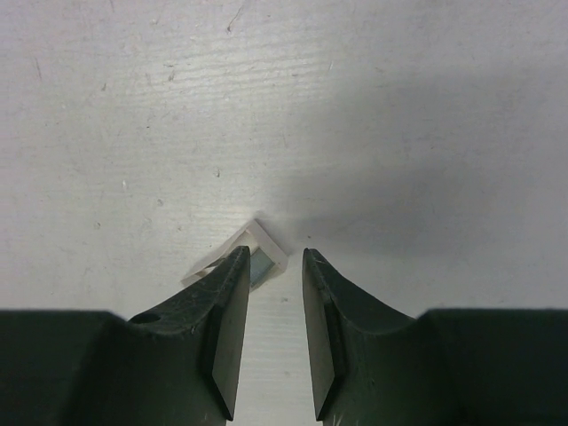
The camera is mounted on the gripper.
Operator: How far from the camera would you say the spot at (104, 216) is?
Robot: 7.8 inches.
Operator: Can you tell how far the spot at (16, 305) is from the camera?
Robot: 8.9 inches.
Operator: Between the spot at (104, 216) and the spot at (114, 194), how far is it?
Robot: 0.6 inches.
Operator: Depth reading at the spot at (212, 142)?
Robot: 7.0 inches.
